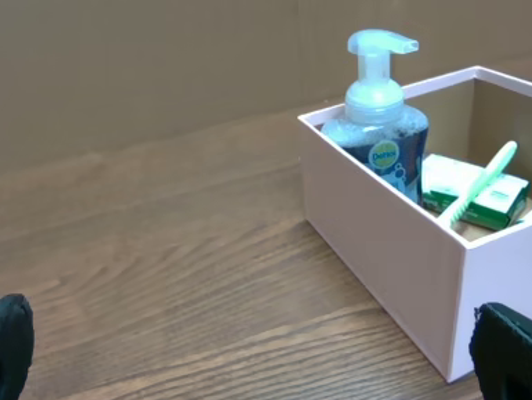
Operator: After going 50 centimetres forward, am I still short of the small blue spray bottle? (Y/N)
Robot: N
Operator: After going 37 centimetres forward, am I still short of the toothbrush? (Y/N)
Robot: N
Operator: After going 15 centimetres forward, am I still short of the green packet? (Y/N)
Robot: Y
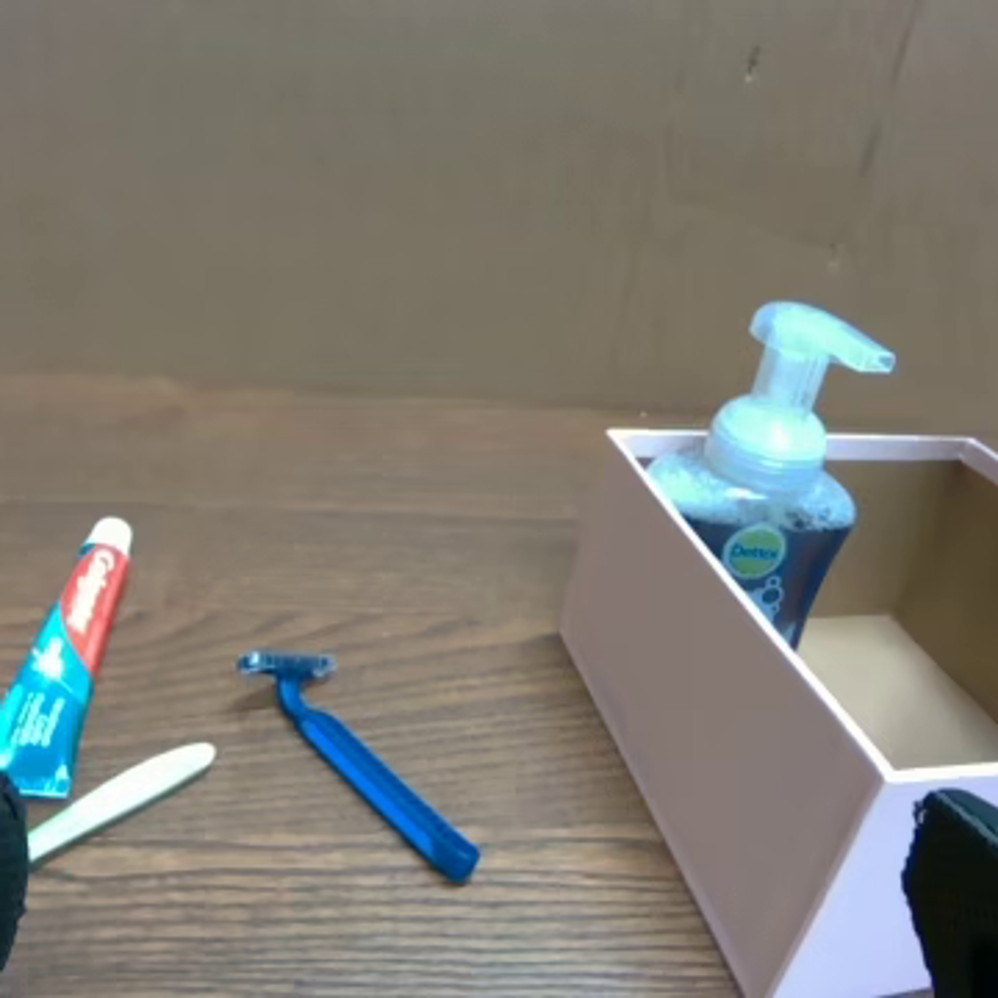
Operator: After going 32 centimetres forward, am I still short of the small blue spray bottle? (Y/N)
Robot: N
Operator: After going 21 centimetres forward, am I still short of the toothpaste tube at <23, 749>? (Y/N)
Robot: N
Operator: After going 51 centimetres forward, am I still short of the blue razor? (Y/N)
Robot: N
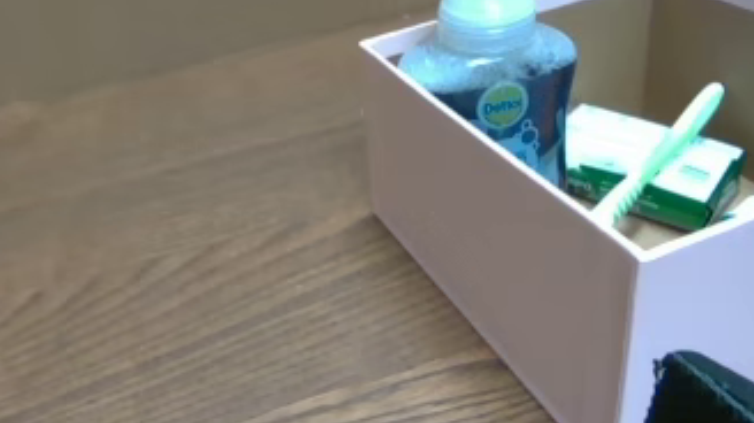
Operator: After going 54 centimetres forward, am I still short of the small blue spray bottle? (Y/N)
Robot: N
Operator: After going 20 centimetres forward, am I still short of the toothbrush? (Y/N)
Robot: Y
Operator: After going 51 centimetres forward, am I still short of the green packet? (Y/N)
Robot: N
